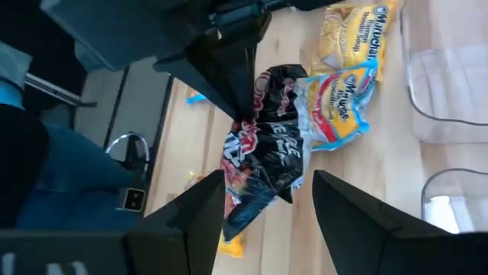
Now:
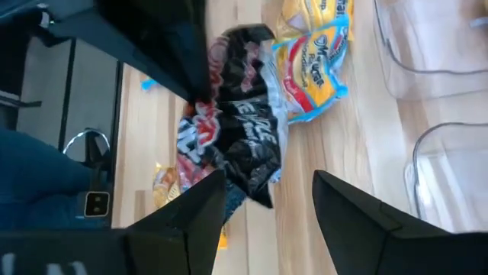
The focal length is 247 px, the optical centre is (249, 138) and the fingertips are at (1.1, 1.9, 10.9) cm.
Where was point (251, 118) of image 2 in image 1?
[282, 136]
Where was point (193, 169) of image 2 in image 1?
[233, 172]
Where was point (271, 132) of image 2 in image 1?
[297, 148]
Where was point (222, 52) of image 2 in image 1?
[264, 84]
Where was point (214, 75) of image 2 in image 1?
[257, 101]
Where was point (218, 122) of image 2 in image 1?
[257, 137]
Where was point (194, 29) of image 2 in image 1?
[247, 70]
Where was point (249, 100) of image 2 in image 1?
[283, 123]
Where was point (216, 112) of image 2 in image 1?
[256, 129]
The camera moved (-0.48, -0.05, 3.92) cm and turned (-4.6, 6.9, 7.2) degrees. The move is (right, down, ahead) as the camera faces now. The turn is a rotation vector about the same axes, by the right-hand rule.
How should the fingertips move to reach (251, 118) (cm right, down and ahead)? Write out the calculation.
Same point in image 1: (282, 136)
Lens distortion: small
Corrected for the turn = (282, 136) rotated by (4.6, -6.9, -7.2) degrees = (250, 114)
Disparity in y = 114 - 118 = -4 px, too small to triangulate
Estimated depth ≈ 13.6 cm
Right of the camera = (x - centre x) * depth / focal length = (251 - 249) * 13.6 / 247 = 0.1 cm
Down from the camera = (y - centre y) * depth / focal length = (118 - 138) * 13.6 / 247 = -1.1 cm
Offset = (right, down, depth) - fingertips = (0.1, -1.1, 13.6) - (1.1, 1.9, 10.9) = (-1.0, -3.0, 2.7) cm
Between the fingers? no
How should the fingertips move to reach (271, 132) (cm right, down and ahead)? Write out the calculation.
Same point in image 1: (297, 148)
Lens distortion: too large to triangulate
Estimated depth ≈ 12.8 cm
Right of the camera = (x - centre x) * depth / focal length = (271 - 249) * 12.8 / 247 = 1.1 cm
Down from the camera = (y - centre y) * depth / focal length = (132 - 138) * 12.8 / 247 = -0.3 cm
Offset = (right, down, depth) - fingertips = (1.1, -0.3, 12.8) - (1.1, 1.9, 10.9) = (0.0, -2.2, 1.9) cm
Between the fingers? no
